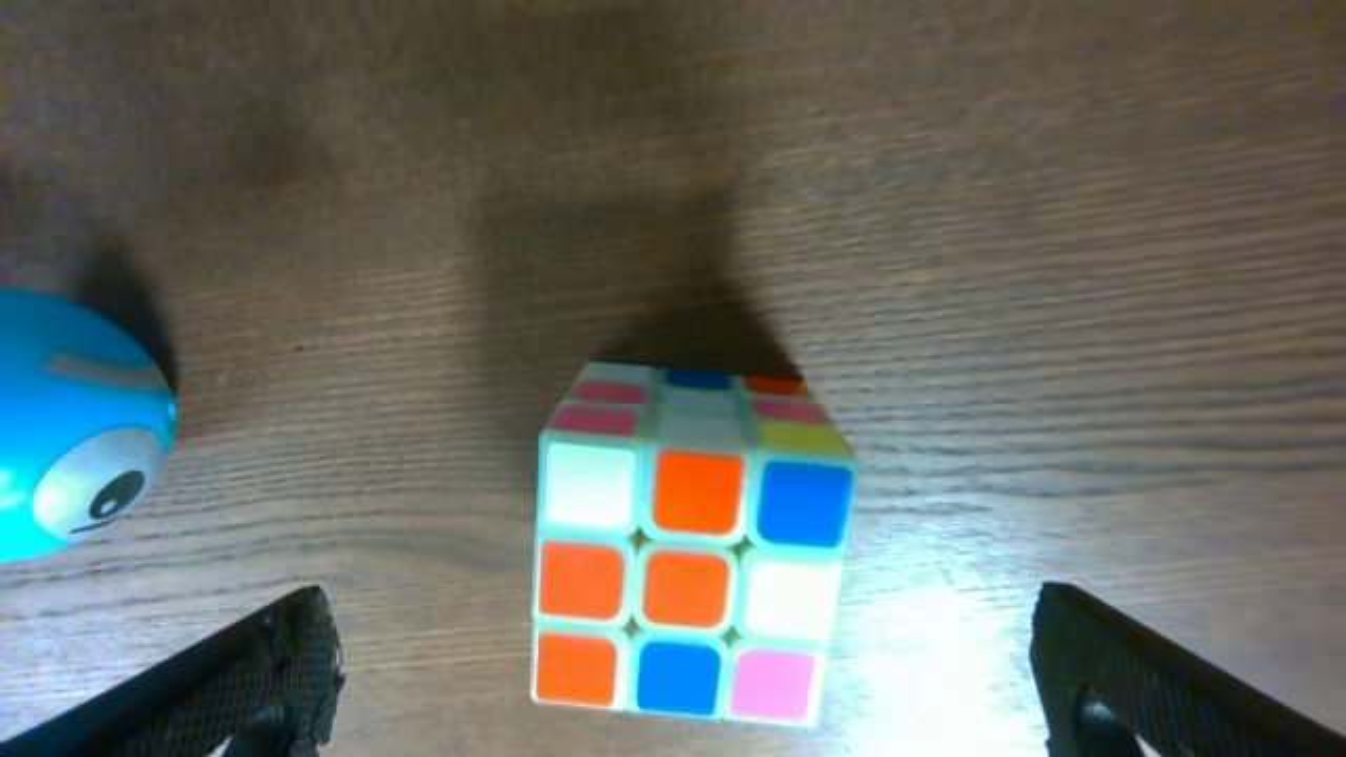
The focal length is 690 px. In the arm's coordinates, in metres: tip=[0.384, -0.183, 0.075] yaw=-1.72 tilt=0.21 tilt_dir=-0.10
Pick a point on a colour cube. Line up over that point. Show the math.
Colour cube: at (695, 459)
Going straight down, the gripper lands at: (668, 538)
Gap right in the picture ≈ 0.005 m
Gap up in the picture ≈ 0.015 m
Picture right, in the arm's axes = (cos(yaw), sin(yaw)) = (cos(-1.72), sin(-1.72)) = (-0.149, -0.989)
Picture up, in the arm's axes = (-sin(yaw), cos(yaw)) = (0.989, -0.149)
Move = gap right * picture right + gap up * picture up = 0.005 * (-0.149, -0.989) + 0.015 * (0.989, -0.149) = (0.014, -0.007) m
New position = tip + move = (0.384, -0.183) + (0.014, -0.007) = (0.398, -0.190) m
Length of the move = sqrt(0.014^2 + (-0.007)^2) = 0.016 m
Lined up to begin with (within 0.02 m)? 0.016 < 0.02, so yes
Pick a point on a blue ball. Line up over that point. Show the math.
Blue ball: at (87, 396)
Going straight down, the gripper lands at: (668, 538)
Gap right in the picture ≈ -0.120 m
Gap up in the picture ≈ 0.019 m
Picture right, in the arm's axes = (cos(yaw), sin(yaw)) = (cos(-1.72), sin(-1.72)) = (-0.149, -0.989)
Picture up, in the arm's axes = (-sin(yaw), cos(yaw)) = (0.989, -0.149)
Move = gap right * picture right + gap up * picture up = -0.120 * (-0.149, -0.989) + 0.019 * (0.989, -0.149) = (0.037, 0.116) m
New position = tip + move = (0.384, -0.183) + (0.037, 0.116) = (0.421, -0.067) m
Length of the move = sqrt(0.037^2 + 0.116^2) = 0.122 m
Lined up to begin with (within 0.02 m)? 0.122 >= 0.02, so no
